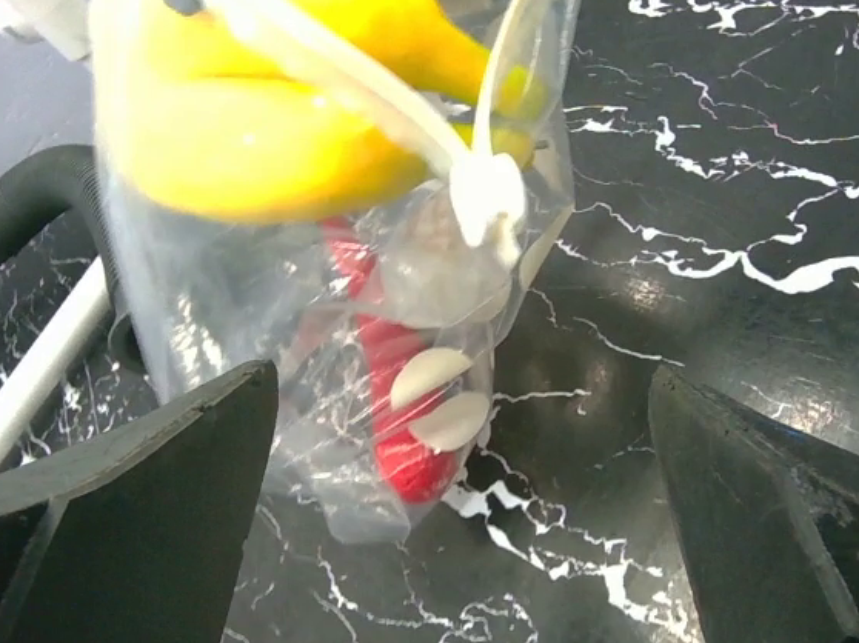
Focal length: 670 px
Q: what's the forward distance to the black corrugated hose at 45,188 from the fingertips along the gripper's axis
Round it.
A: 27 centimeters
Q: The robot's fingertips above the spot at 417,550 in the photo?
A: yes
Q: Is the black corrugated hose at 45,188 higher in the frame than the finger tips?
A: yes
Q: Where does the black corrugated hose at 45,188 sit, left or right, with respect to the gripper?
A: left
